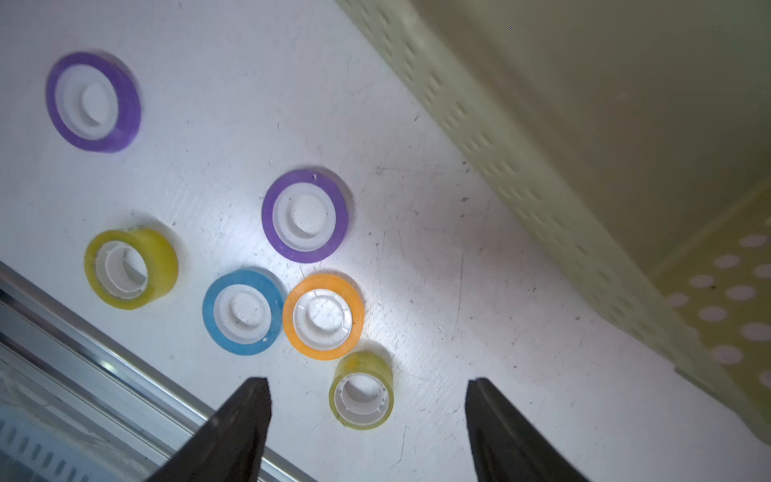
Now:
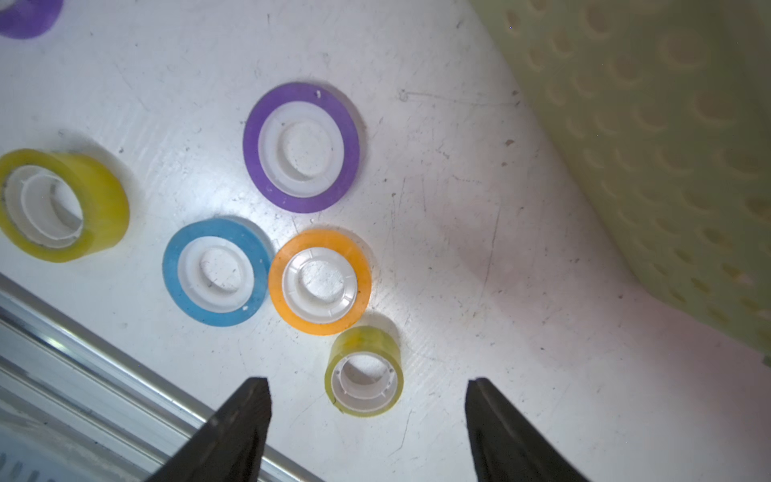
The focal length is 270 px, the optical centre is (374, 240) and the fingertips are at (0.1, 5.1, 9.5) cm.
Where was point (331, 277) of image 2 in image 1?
[332, 312]
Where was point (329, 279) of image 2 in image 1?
[330, 313]
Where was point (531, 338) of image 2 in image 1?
[504, 357]
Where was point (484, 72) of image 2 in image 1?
[439, 149]
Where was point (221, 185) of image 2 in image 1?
[245, 244]
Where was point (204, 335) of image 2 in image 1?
[233, 363]
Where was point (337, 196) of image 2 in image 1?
[333, 248]
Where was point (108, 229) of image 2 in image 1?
[164, 283]
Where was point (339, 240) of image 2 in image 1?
[336, 282]
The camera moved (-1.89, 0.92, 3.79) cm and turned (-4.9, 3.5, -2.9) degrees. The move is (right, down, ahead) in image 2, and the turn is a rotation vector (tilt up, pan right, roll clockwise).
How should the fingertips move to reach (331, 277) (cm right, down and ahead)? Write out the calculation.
Same point in image 1: (332, 312)
Lens distortion: small
Without the rotation = (332, 312) rotated by (4.9, -3.5, 2.9) degrees = (313, 286)
Disparity in x = 313 - 331 = -18 px
Pixels from centre = 313 - 374 = -61 px
Depth = (focal length · move right - pixels from centre · move ahead) / disparity = (270 · (-1.89) - (-61) · 3.79) / (-18) = (-510.3 - (-231.19)) / (-18) = -279.11 / (-18) = 15.5 cm
Right of the camera = (x - centre x) · depth / focal length = (331 - 374) · 15.5 / 270 = -2.5 cm
Down from the camera = (y - centre y) · depth / focal length = (277 - 240) · 15.5 / 270 = 2.1 cm
From the fingertips = (right, down, depth) - fingertips = (-2.5, 2.1, 15.5) - (0.1, 5.1, 9.5) = (-2.6, -3.0, 6.0) cm
Between the fingers? no
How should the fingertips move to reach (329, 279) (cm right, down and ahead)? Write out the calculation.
Same point in image 1: (330, 313)
Lens distortion: small
Without the rotation = (330, 313) rotated by (4.9, -3.5, 2.9) degrees = (311, 287)
Disparity in x = 311 - 329 = -18 px
Pixels from centre = 311 - 374 = -63 px
Depth = (focal length · move right - pixels from centre · move ahead) / disparity = (270 · (-1.89) - (-63) · 3.79) / (-18) = (-510.3 - (-238.77)) / (-18) = -271.53 / (-18) = 15.1 cm
Right of the camera ≈ -2.5 cm
Down from the camera ≈ 2.0 cm
From the fingertips = (right, down, depth) - fingertips = (-2.5, 2.0, 15.1) - (0.1, 5.1, 9.5) = (-2.6, -3.1, 5.6) cm
Between the fingers? no
